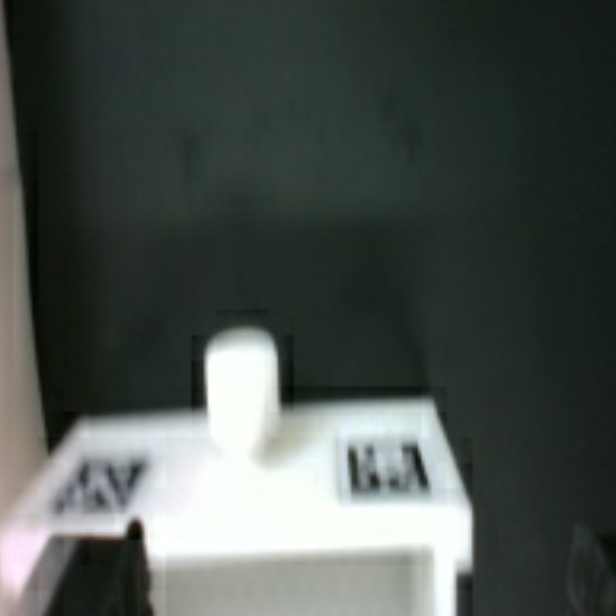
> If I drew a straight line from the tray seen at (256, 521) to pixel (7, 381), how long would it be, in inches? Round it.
3 in
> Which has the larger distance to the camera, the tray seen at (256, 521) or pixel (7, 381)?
pixel (7, 381)
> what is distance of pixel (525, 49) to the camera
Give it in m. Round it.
0.15 m
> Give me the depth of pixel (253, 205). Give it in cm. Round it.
15 cm
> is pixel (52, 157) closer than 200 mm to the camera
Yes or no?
yes
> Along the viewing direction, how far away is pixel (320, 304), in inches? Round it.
6 in
